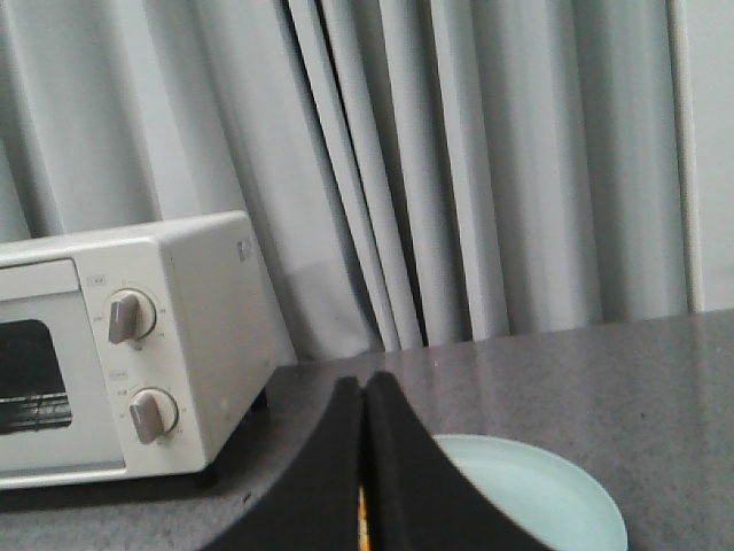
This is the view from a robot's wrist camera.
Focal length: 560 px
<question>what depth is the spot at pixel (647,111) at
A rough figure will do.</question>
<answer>66 cm.</answer>
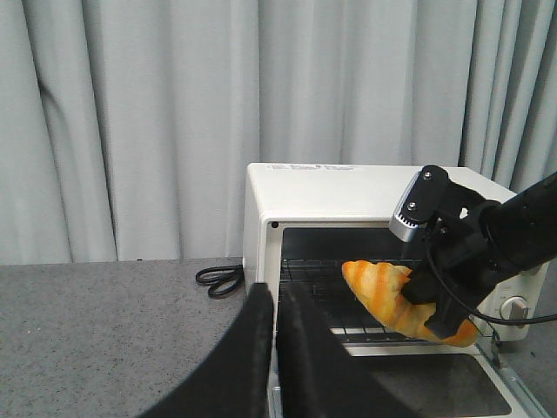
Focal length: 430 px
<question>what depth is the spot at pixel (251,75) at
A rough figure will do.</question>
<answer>66 cm.</answer>
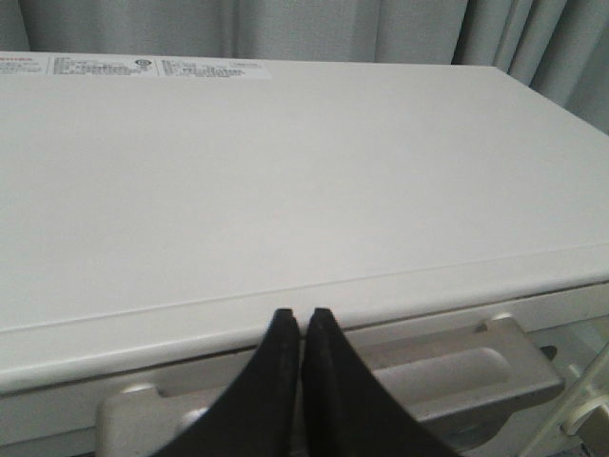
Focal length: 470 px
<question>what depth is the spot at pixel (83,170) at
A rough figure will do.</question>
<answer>18 cm.</answer>
